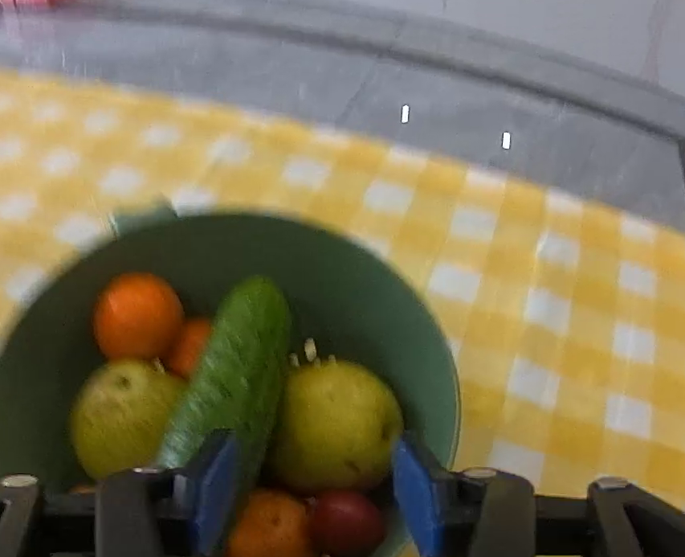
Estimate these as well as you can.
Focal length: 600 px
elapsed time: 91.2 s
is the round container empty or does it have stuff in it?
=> it has several pieces of produce in it.
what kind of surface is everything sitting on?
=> it's on a surface covered with a yellow and white checkered cloth.
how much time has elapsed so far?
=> 91.2 seconds have elapsed.
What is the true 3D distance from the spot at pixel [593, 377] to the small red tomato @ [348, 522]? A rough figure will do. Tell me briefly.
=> It comes to 18 cm.
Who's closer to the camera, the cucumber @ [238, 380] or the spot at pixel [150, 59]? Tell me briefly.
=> Going with the cucumber @ [238, 380].
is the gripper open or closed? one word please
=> open
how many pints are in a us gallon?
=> 8 pints
